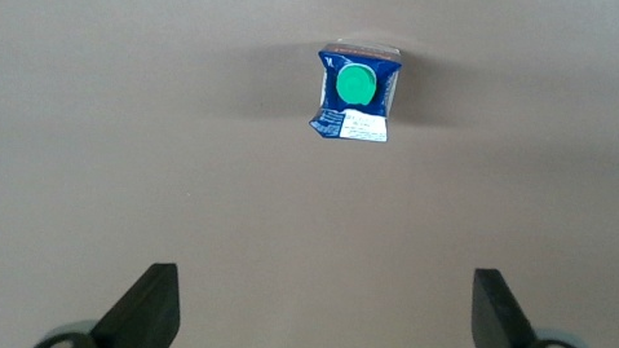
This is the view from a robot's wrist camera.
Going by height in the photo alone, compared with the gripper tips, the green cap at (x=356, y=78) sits higher.
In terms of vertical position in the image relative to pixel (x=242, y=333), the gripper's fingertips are further up.
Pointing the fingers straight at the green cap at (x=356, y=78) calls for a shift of 0.8 cm right and 6.4 cm up.
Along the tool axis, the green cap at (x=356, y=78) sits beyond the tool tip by 24.6 cm.
